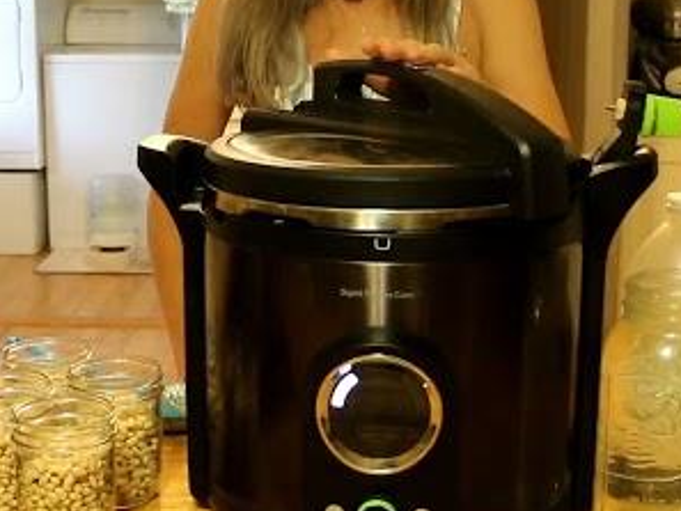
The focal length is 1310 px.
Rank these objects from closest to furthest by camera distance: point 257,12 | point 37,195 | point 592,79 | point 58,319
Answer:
1. point 257,12
2. point 592,79
3. point 58,319
4. point 37,195

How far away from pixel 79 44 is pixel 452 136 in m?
5.56

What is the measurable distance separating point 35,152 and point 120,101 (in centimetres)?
43

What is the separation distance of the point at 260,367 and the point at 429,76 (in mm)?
228

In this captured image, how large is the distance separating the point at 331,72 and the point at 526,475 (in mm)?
334

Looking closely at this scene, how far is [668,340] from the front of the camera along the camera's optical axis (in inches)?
35.7

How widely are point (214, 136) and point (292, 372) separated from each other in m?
0.74

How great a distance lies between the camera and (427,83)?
0.89 m

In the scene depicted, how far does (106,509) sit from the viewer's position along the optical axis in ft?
3.06

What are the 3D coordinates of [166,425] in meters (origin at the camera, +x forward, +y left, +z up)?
(1.20, 0.16, -0.15)

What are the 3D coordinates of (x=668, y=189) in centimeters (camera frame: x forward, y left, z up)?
(407, -103, 21)

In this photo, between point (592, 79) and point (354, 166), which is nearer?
point (354, 166)

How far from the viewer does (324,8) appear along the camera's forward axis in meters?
1.46

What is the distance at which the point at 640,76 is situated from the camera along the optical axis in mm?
4302

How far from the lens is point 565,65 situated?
150 inches

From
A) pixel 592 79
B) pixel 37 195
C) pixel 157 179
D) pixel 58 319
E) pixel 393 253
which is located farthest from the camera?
pixel 37 195

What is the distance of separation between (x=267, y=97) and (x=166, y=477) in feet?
1.73

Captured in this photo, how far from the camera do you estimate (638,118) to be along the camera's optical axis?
3.02 feet

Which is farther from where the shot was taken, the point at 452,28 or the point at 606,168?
the point at 452,28

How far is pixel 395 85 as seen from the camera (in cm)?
97

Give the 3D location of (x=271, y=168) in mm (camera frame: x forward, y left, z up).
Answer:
(844, 44, 56)

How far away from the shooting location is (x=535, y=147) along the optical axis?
83 cm

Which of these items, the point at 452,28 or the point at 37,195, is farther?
the point at 37,195
